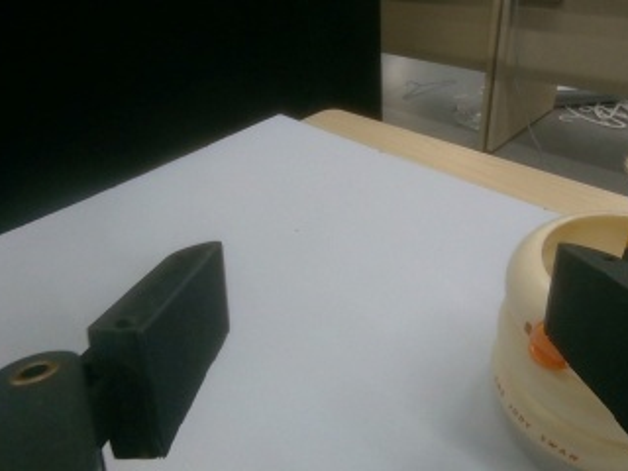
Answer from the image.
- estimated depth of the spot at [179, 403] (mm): 74
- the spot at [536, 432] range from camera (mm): 204
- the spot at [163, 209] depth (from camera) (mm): 461
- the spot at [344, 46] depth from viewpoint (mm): 1232
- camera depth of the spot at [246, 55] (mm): 1005
